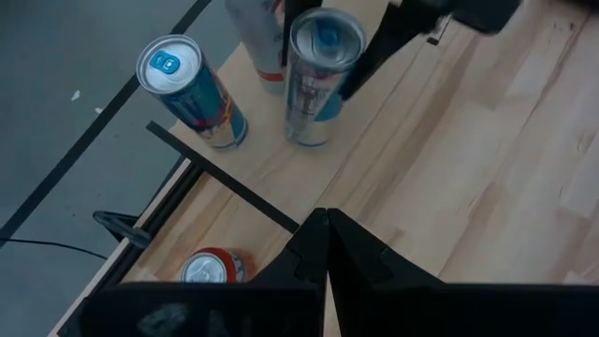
Let's figure out how wide the blue Red Bull can at (178, 78) is. [cm] Digits only.
=> 4.8
Between the white can at (250, 26) and the silver can at (328, 36), which is at greater depth?
=> white can
How far does the camera sit from the blue Red Bull can at (178, 78) in cm? Digits only.
=> 22.5
